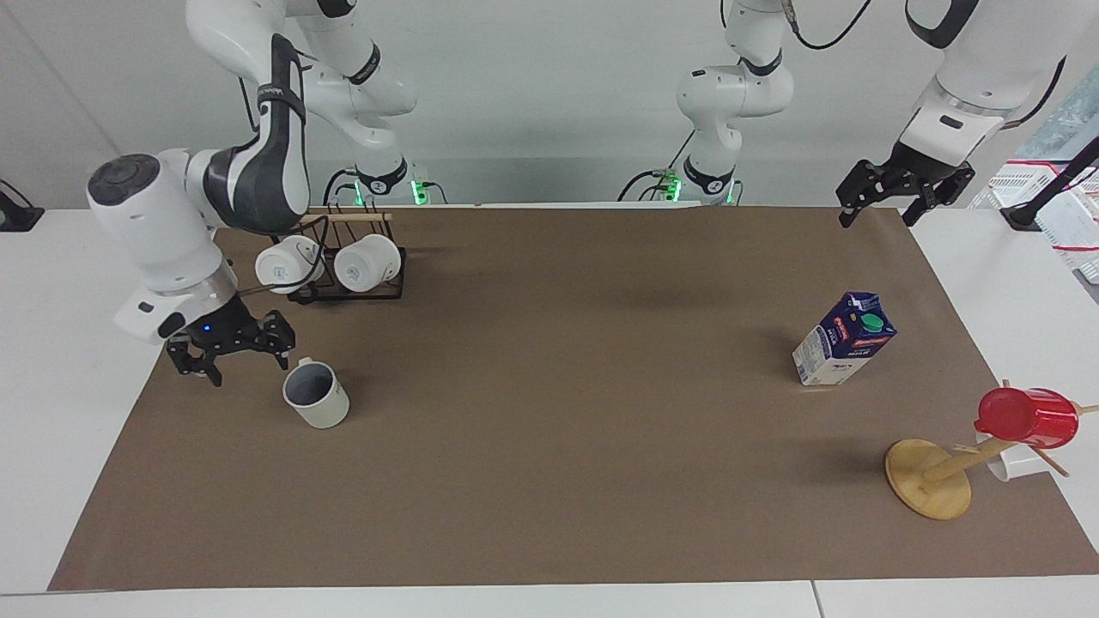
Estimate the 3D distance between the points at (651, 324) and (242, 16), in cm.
81.4
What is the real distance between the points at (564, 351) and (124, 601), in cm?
77.1
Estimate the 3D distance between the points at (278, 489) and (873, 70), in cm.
198.5
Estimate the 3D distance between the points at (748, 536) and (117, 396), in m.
1.108
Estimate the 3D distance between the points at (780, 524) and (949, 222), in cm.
90.0
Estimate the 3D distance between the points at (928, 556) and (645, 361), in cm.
53.0
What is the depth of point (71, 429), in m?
0.902
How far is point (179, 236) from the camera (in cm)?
56.5
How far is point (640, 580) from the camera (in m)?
0.788
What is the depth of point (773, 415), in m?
0.944
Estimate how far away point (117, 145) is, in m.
1.755
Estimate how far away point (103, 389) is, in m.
0.949
